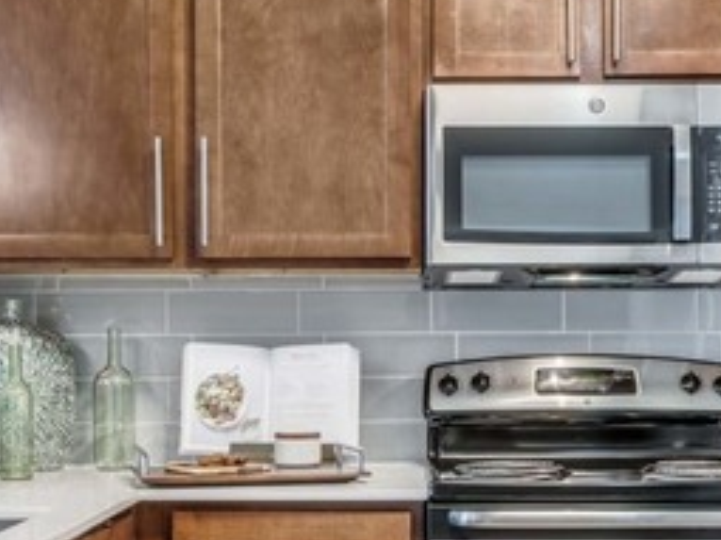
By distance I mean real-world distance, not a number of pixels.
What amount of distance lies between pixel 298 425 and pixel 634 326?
0.81 metres

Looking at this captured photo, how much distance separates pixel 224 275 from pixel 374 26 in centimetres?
64

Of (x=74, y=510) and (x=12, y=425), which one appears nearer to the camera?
(x=74, y=510)

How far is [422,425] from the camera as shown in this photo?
291cm

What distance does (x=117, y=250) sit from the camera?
2657 millimetres

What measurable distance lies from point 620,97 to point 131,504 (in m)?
1.26

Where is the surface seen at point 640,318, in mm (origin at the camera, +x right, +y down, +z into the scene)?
(653, 113, 2899)

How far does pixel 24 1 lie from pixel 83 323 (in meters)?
0.75

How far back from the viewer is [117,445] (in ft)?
9.34

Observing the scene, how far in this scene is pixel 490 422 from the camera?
9.12 ft

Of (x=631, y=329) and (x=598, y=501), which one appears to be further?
(x=631, y=329)

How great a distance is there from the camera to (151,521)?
2372 millimetres

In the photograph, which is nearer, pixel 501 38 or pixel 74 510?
pixel 74 510

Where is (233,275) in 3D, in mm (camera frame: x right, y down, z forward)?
(-286, 15, 2852)

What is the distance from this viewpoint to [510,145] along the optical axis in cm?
256

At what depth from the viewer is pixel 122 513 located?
227 cm

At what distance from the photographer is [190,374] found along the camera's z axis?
9.48ft

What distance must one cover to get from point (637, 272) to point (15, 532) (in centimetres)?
144

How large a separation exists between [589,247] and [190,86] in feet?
2.94

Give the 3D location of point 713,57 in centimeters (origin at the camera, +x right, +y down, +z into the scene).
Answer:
(73, -44, 260)

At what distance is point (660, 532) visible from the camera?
228 centimetres
